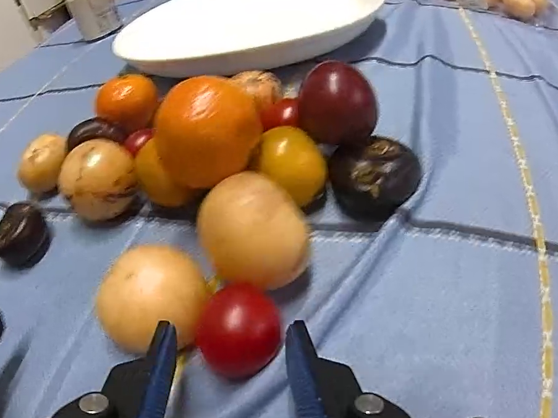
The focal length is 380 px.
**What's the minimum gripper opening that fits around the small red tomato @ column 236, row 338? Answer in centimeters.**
3.1 cm.

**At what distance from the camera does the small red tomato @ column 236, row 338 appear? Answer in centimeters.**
12.2 cm.

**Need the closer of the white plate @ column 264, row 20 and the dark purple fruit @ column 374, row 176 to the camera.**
The dark purple fruit.

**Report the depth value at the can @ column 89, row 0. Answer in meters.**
0.429 m.

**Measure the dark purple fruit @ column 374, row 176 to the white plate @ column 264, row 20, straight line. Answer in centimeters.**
27.3 cm.

